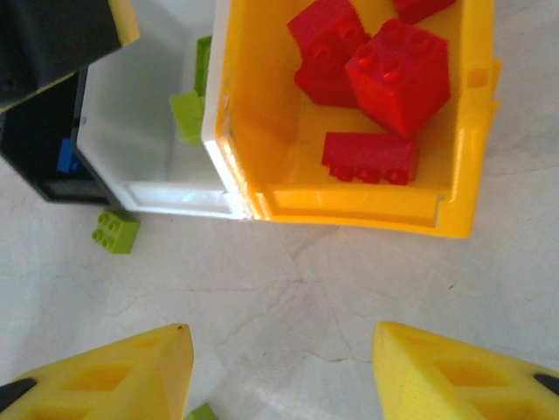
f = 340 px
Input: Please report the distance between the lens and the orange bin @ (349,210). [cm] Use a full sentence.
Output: The image puts the orange bin @ (349,210) at a depth of 18.2 cm.
